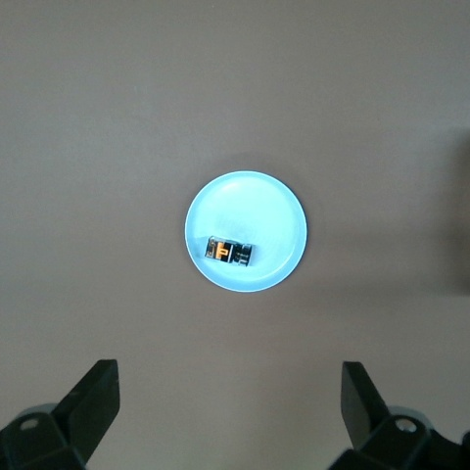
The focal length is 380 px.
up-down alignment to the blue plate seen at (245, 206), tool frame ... up by 3.0 inches
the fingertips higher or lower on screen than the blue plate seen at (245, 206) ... lower
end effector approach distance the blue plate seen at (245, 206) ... 17.1 inches
